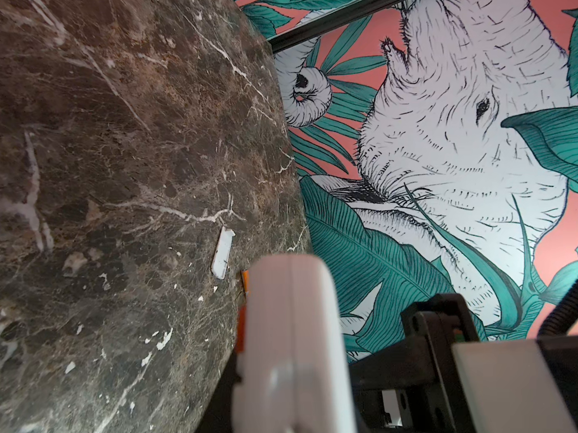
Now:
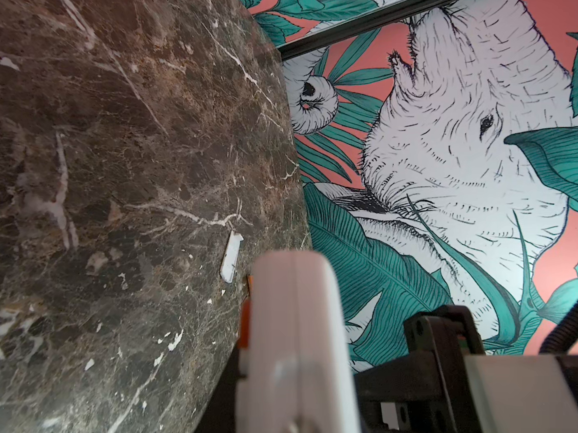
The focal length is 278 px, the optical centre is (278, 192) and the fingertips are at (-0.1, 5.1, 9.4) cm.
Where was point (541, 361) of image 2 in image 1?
[522, 346]
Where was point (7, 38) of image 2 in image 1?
out of view
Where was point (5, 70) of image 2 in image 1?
out of view
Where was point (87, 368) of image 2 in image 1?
[67, 371]
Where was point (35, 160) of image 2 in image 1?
[2, 161]
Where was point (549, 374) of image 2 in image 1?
[530, 358]
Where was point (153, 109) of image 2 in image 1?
[132, 105]
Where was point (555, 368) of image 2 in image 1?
[535, 351]
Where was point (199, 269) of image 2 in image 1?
[188, 266]
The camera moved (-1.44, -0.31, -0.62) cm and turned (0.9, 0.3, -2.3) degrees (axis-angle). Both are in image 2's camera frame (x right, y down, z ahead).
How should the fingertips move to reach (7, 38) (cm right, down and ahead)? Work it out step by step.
In image 1: out of view, so can't triangulate
Depth by eye ~ 16.1 cm
Right of the camera ~ -15.8 cm
Down from the camera ~ -8.4 cm
Offset = (right, down, depth) - fingertips = (-15.8, -8.4, 16.1) - (-0.1, 5.1, 9.4) = (-15.7, -13.5, 6.7) cm
Between the fingers? no
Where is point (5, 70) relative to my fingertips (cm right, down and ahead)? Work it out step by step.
In image 1: out of view, so can't triangulate
Depth by eye ~ 15.8 cm
Right of the camera ~ -15.6 cm
Down from the camera ~ -6.5 cm
Offset = (right, down, depth) - fingertips = (-15.6, -6.5, 15.8) - (-0.1, 5.1, 9.4) = (-15.5, -11.6, 6.4) cm
Between the fingers? no
